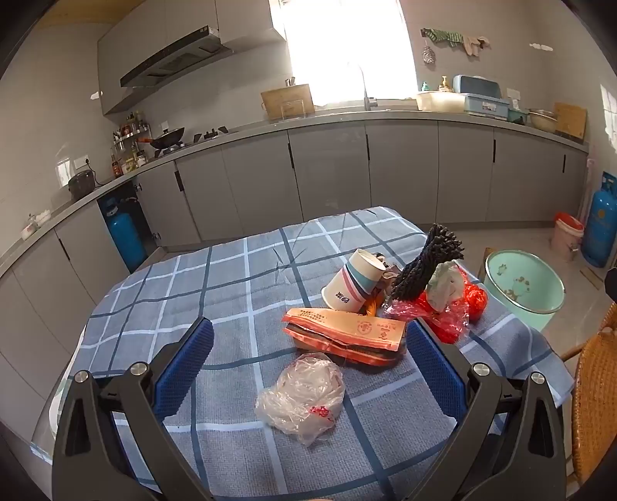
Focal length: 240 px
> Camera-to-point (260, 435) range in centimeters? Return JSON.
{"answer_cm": 21.9}
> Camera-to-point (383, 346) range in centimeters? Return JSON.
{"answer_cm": 25.4}
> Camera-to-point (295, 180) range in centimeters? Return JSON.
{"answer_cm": 134.3}
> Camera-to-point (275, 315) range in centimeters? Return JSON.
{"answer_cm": 39.2}
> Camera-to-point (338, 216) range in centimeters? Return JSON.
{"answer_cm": 67.8}
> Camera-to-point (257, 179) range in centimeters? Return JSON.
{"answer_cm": 136.4}
